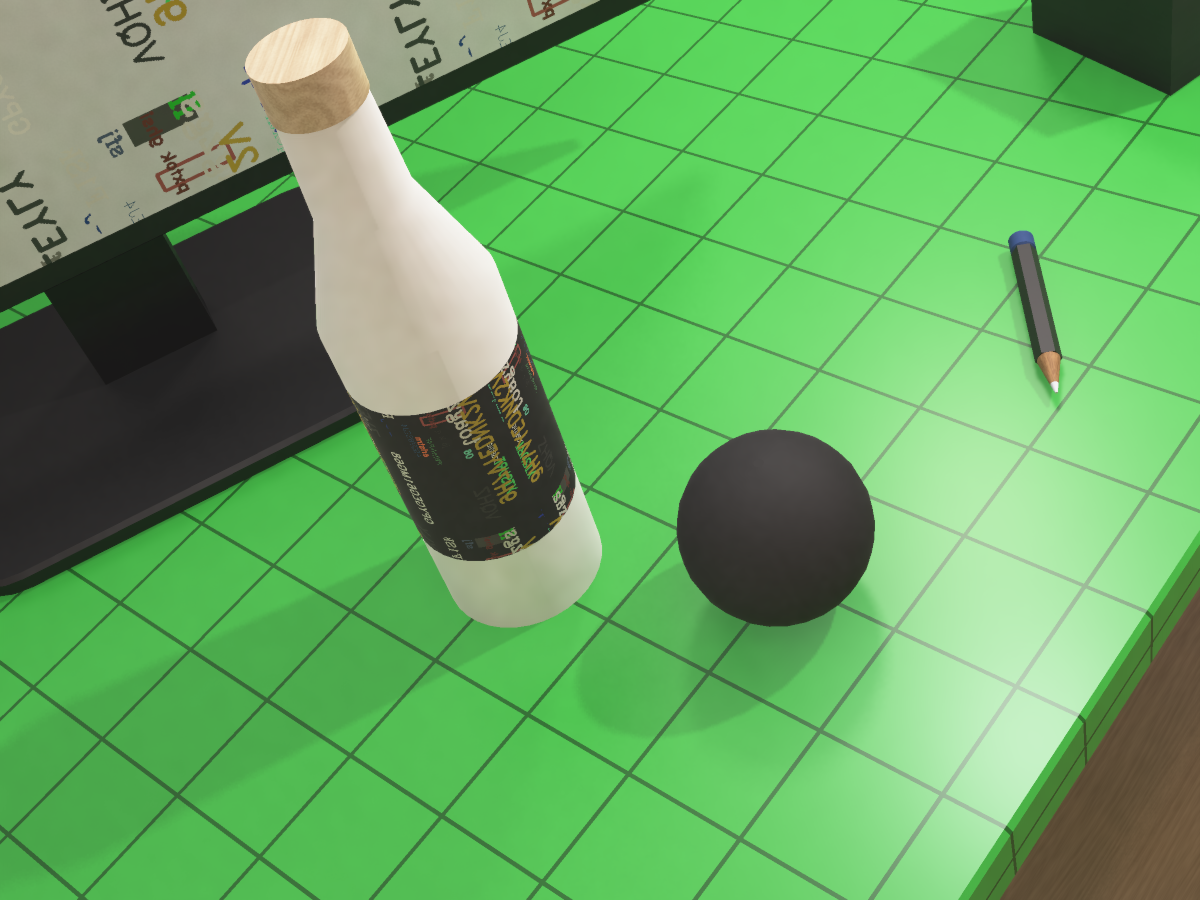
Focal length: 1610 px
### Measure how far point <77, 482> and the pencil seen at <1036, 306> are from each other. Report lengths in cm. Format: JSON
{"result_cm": 40.1}

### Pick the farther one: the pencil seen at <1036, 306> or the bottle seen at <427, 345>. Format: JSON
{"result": "pencil"}

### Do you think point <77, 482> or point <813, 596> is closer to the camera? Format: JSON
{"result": "point <813, 596>"}

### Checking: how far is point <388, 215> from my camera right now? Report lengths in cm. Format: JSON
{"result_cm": 46.8}

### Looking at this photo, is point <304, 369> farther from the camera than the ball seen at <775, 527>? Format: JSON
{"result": true}

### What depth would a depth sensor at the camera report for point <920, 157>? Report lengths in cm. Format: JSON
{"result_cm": 70.8}

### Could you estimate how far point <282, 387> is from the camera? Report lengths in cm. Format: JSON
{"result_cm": 69.3}

